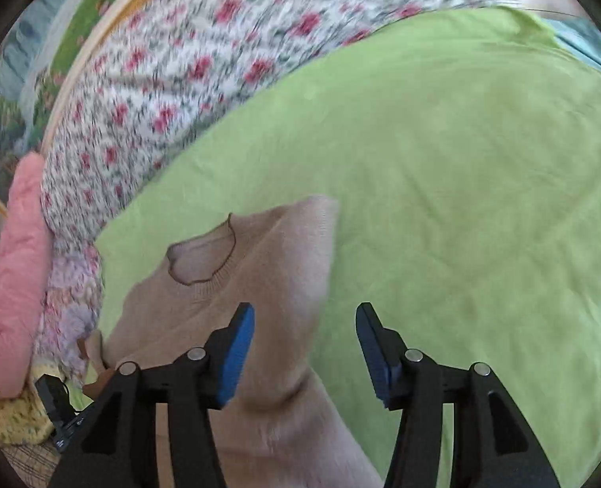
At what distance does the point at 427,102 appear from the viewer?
0.728 feet

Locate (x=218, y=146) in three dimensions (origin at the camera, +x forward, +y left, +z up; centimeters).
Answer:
(40.8, 15.1, 17.9)

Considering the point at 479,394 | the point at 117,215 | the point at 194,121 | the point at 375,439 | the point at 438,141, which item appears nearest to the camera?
the point at 479,394

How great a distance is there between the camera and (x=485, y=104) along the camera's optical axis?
0.573ft

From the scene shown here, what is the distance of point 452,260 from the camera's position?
14.6cm

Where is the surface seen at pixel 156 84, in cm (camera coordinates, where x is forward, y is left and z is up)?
(31.9, 26.6, 29.3)

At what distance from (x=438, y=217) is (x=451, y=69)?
0.25 meters

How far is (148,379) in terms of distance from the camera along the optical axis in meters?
0.07

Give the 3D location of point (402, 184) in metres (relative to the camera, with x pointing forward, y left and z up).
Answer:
(0.198, -0.089, 0.053)

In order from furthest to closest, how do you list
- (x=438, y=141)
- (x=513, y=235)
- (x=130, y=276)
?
(x=130, y=276), (x=438, y=141), (x=513, y=235)

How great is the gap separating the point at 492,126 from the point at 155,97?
51.5 cm

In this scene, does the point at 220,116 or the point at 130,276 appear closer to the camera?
the point at 220,116

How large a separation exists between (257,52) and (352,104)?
191 mm

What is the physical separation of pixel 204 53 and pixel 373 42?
28.8cm

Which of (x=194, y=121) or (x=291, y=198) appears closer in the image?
(x=291, y=198)

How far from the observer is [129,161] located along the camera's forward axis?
43.0 centimetres

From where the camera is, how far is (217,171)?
1.336 ft

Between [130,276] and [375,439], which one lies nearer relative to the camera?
[375,439]

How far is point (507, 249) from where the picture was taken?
121 mm

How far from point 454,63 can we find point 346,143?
0.732 ft

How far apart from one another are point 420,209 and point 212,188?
1.152 feet

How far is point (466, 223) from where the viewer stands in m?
0.15

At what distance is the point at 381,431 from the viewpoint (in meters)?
0.10
